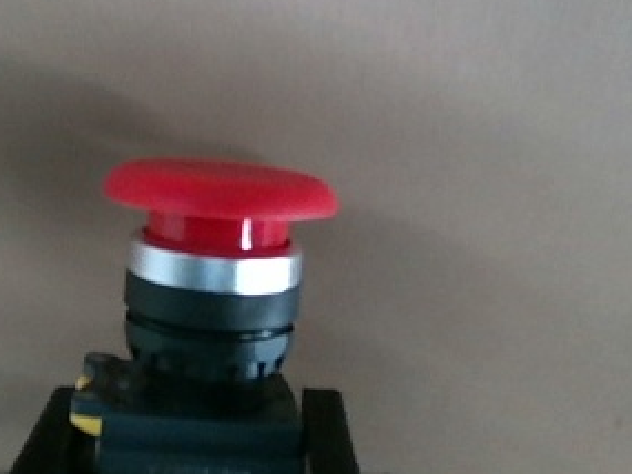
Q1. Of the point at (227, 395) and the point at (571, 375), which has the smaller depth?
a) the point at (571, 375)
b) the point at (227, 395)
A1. b) the point at (227, 395)

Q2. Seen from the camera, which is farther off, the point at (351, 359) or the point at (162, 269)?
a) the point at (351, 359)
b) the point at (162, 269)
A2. a) the point at (351, 359)

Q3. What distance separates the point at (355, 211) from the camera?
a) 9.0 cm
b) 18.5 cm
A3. b) 18.5 cm

